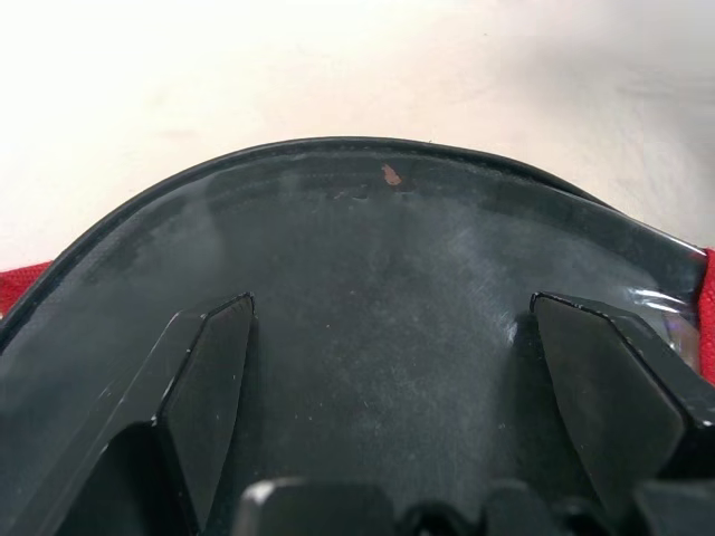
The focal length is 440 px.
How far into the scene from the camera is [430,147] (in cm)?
12.9

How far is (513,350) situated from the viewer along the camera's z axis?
10.2cm

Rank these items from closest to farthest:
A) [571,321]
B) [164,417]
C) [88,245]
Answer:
[164,417] → [571,321] → [88,245]

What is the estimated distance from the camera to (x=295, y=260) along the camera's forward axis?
11.6 cm

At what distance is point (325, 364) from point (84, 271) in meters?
0.066

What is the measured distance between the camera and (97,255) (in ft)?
0.371

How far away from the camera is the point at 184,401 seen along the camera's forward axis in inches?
2.47

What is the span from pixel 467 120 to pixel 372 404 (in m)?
0.125

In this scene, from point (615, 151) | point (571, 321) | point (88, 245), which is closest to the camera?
point (571, 321)

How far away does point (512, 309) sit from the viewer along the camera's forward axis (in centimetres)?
10.8

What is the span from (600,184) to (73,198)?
0.180 metres

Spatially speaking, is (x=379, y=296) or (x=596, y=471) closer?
(x=596, y=471)

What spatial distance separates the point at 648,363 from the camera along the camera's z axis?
0.214 ft

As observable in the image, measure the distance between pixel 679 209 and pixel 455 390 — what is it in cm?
10.9

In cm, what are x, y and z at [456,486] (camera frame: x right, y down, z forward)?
(1.9, 4.2, 8.6)

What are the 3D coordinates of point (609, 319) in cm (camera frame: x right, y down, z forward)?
(4.3, 0.8, 7.5)

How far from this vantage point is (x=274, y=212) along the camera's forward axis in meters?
0.124

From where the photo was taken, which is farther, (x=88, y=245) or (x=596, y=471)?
(x=88, y=245)

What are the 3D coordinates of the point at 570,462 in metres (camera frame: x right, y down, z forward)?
(0.042, 0.038, 0.087)

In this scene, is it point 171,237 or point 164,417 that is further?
point 171,237

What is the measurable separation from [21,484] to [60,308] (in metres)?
0.038

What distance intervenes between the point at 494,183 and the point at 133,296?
0.100m

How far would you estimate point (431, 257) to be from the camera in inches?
4.60
